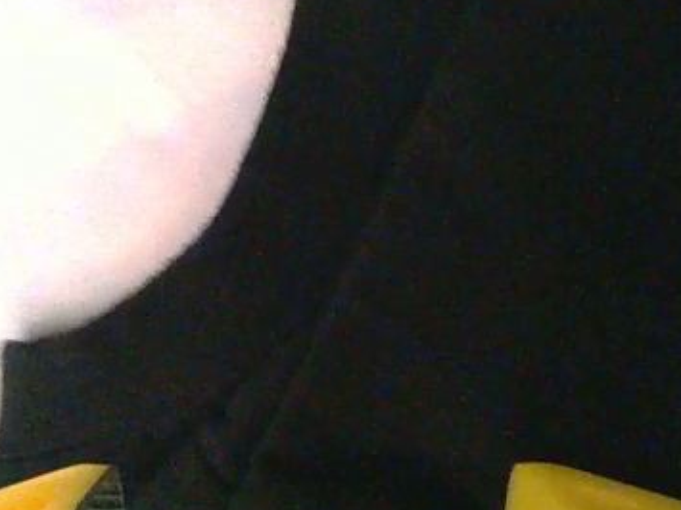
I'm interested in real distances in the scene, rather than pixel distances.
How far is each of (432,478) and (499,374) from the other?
0.021 meters

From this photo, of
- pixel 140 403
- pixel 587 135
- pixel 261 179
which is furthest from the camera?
pixel 140 403

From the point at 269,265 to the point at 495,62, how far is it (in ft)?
0.156

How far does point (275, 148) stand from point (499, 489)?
0.059 m

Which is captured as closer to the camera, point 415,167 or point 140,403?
point 415,167

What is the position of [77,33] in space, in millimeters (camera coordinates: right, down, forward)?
(-42, -35, 116)

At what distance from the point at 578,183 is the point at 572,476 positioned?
3.5cm

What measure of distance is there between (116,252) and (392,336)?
0.052 metres

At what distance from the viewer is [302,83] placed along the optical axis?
0.105 metres

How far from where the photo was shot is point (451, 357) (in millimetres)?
108

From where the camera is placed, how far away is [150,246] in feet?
0.417

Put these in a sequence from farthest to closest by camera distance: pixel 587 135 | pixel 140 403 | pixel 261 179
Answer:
pixel 140 403, pixel 261 179, pixel 587 135

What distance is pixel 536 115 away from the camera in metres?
0.094

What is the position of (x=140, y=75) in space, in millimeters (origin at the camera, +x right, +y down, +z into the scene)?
(-31, -28, 114)

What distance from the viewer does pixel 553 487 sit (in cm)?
8.4

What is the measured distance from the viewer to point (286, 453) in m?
0.124

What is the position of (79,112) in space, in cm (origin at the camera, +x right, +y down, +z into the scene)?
(-4.3, -2.4, 12.1)

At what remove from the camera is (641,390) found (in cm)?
10.1

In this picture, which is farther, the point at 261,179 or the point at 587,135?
the point at 261,179

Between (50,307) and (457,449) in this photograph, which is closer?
(457,449)

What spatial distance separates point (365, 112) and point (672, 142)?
3.9 cm

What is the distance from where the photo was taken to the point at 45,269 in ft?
0.454

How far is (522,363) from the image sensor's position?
0.105 metres
